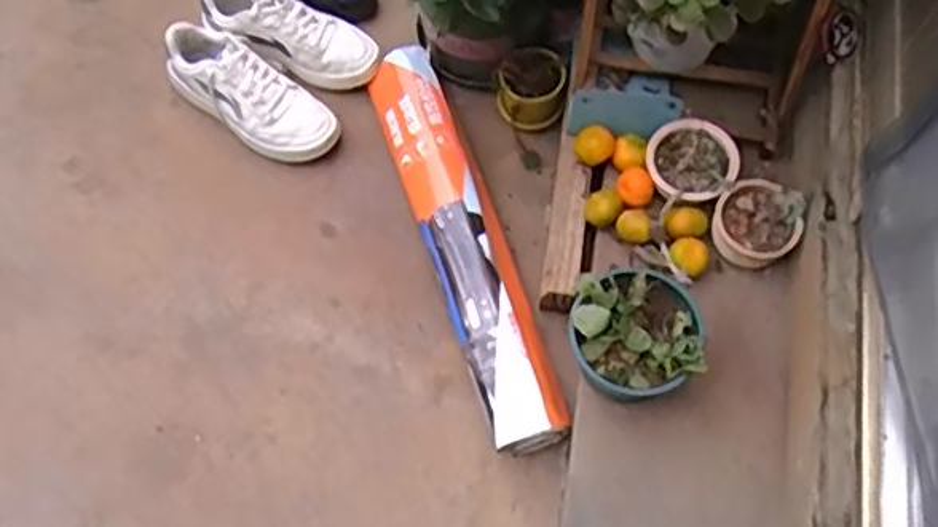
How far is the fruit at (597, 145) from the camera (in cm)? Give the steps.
Edge pixels: (593, 123), (593, 166)
Actual size across the view: about 5.7 cm
Apparent size = 166 - 123 = 43 px
Focal length: about 900 px
Distance = focal length * actual size / apparent size = 900 * 5.7 / 43 = 119.3 cm
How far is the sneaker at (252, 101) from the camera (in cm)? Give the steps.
Edge pixels: (165, 31), (325, 154)
Actual size across the view: about 29.1 cm
Apparent size = sqrt((325 - 165)^2 + (154 - 31)^2) = 202 px
Distance = focal length * actual size / apparent size = 900 * 29.1 / 202 = 129.7 cm
